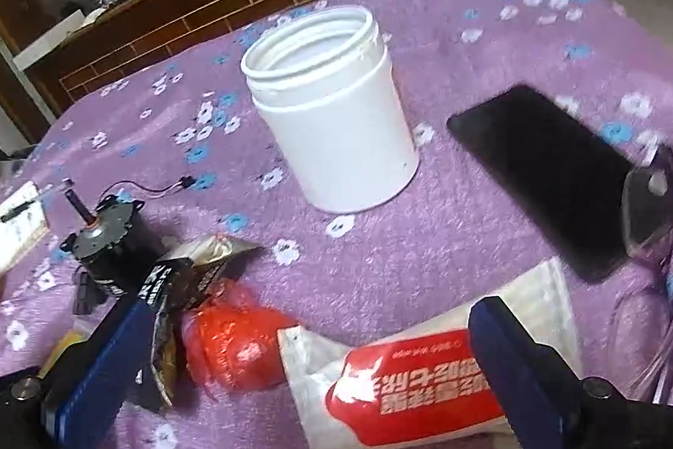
[request] Please estimate the real-world length of the white jar, taking its longest visible dimension.
[reply] Approx. 128 millimetres
[request] the white jar how wide
[reply] Approx. 73 millimetres
[request] Please compute the straight-line distance between the white jar near [331, 114] and the black phone near [538, 175].
[reply] Approx. 123 millimetres
